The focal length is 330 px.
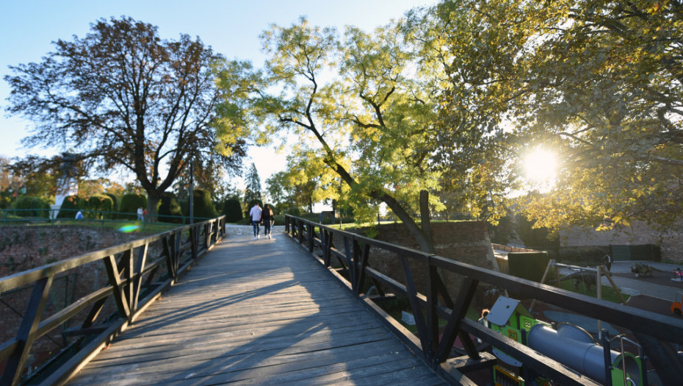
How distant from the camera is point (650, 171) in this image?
6863 millimetres

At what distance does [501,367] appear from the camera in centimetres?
690

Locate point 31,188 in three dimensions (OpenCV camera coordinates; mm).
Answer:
(-16978, -241, 17906)

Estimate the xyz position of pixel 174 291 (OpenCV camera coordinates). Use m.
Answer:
(-2.92, 1.72, 5.71)

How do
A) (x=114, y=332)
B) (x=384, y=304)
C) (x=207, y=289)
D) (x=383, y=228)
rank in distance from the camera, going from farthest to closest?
(x=383, y=228) → (x=384, y=304) → (x=207, y=289) → (x=114, y=332)

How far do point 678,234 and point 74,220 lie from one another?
3858 centimetres

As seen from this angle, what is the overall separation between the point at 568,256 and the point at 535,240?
2500mm

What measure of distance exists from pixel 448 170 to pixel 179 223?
20.8m

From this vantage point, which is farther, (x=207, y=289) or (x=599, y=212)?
(x=599, y=212)

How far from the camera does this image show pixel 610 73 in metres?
5.49

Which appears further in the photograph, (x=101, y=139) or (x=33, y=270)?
(x=101, y=139)

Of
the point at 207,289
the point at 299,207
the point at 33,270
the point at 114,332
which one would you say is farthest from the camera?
the point at 299,207

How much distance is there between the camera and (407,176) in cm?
1272

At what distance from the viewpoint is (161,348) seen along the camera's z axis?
3.36 m

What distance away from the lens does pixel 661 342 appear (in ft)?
4.49

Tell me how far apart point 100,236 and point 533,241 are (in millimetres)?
29607

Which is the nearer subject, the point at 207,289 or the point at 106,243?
the point at 207,289

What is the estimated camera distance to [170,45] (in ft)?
65.1

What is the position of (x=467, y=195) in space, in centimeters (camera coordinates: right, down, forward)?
(383, 9, 996)

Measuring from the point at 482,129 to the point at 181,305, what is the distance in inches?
253

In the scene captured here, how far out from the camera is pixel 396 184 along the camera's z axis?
44.0 feet

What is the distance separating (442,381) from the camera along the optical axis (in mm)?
2682

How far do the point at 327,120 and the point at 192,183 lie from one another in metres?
7.67
